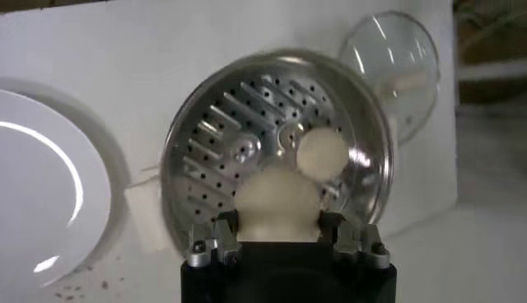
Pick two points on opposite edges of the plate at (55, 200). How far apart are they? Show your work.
True span ≈ 27.7 cm
Edges: (55, 111), (55, 280)
Span in pixels = 280 − 111 = 169 px
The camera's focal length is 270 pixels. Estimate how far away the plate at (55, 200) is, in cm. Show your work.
Distance = focal length × true span / span in pixels = 270 × 27.7 / 169 = 44.3 cm
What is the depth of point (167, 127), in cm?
46.7
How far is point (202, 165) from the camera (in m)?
0.36
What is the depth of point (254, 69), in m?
0.35
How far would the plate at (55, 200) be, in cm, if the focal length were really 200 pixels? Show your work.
Distance = focal length × true span / span in pixels = 200 × 27.7 / 169 = 32.8 cm
